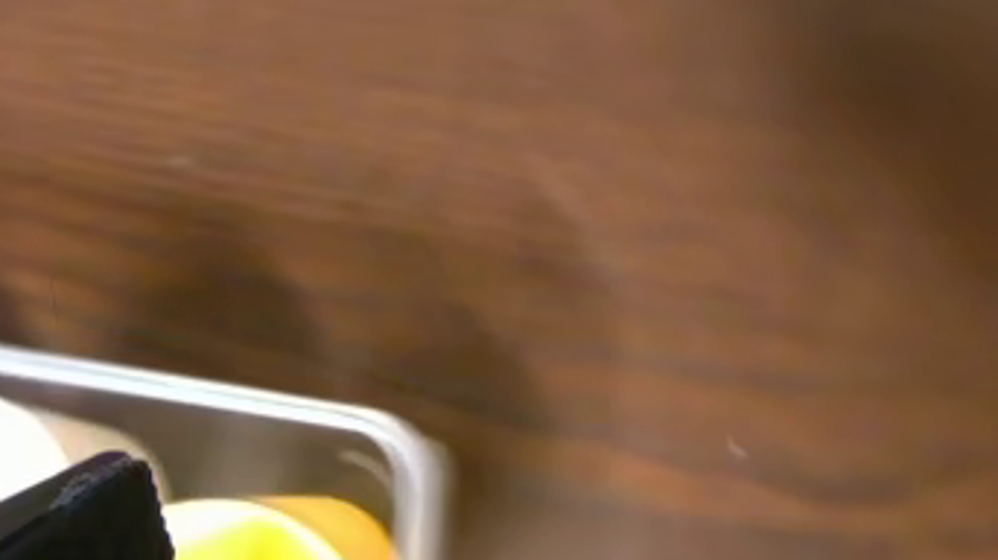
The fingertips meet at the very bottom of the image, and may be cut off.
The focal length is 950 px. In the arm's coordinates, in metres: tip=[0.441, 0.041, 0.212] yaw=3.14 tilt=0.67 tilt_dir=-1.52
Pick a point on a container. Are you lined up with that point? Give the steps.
Container: pixel (249, 444)
Going straight down, the gripper lands at: (633, 466)
Offset right in the image ≈ -0.128 m
Offset up in the image ≈ 0.006 m
Image right, in the arm's axes = (cos(yaw), sin(yaw)) = (cos(3.14), sin(3.14)) = (-1.000, 0.002)
Image up, in the arm's axes = (-sin(yaw), cos(yaw)) = (-0.002, -1.000)
Move = offset right × image right + offset up × image up = -0.128 × (-1.000, 0.002) + 0.006 × (-0.002, -1.000) = (0.128, -0.006) m
Goal = tip + move = (0.441, 0.041) + (0.128, -0.006) = (0.569, 0.035) m
Distance to move = √(0.128² + (-0.006)²) = 0.128 m
Lined up (within 0.02 m)? 0.128 ≥ 0.02, so no
